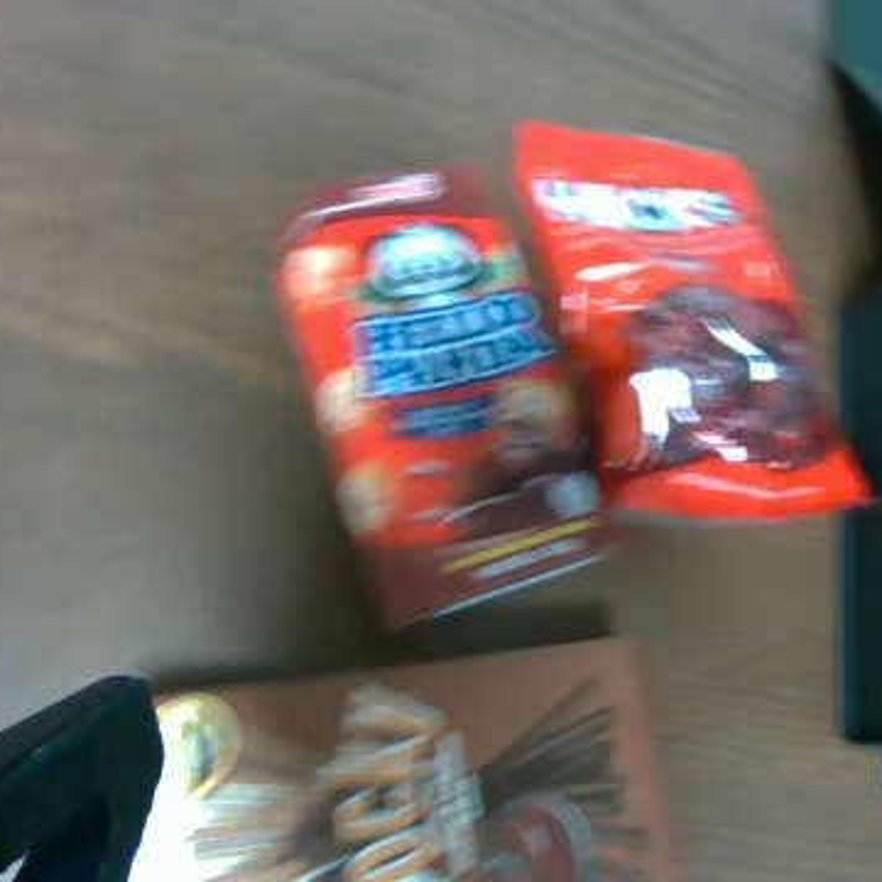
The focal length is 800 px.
(1) Are my jaws positioned on the left of the Hello Panda pack seen at column 452, row 427? Reply YES or NO.
Solution: NO
(2) quick one: does the brown stick-biscuit box seen at column 403, row 772 have to move left or right to line up with the gripper?
Solution: Right
(3) Should the gripper go down or up in the frame to widen its gap from the brown stick-biscuit box seen at column 403, row 772?
Solution: Up
